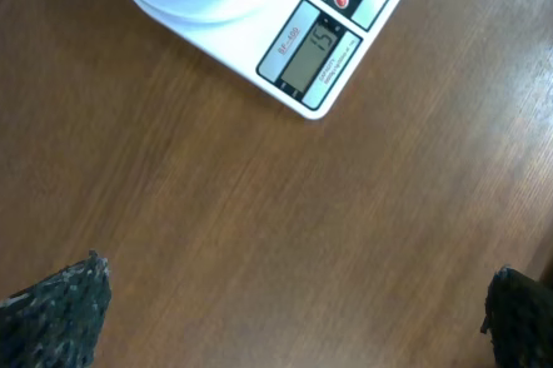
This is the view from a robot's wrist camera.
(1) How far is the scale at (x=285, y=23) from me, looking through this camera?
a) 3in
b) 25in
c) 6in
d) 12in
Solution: d
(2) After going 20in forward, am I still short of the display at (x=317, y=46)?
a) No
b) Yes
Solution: a
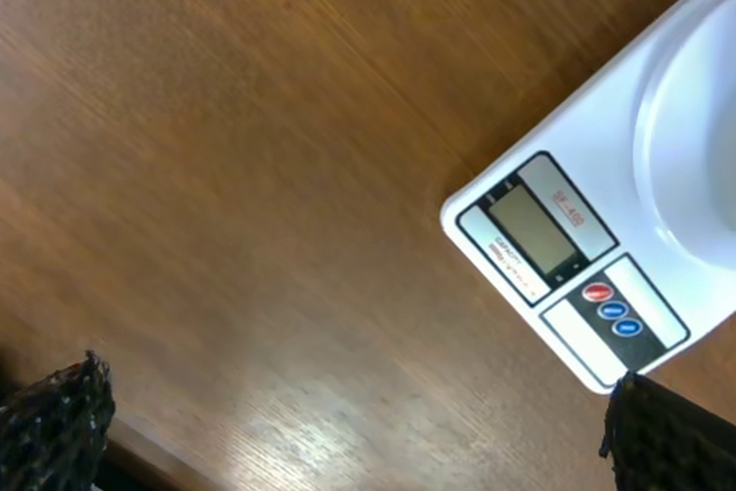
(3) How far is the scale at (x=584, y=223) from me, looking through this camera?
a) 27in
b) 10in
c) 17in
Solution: b
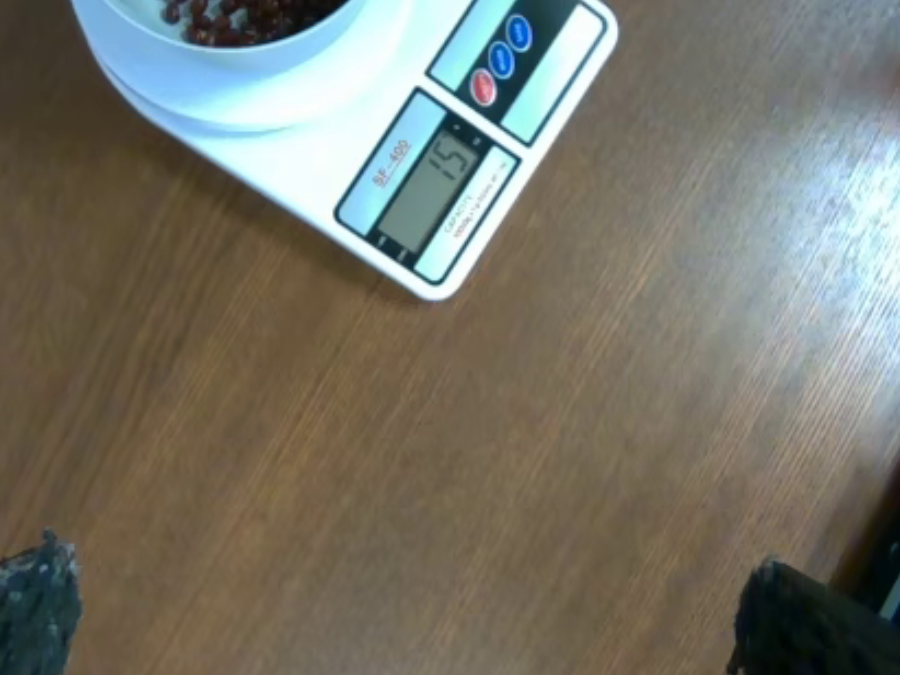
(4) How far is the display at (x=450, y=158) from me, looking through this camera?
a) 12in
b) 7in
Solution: a
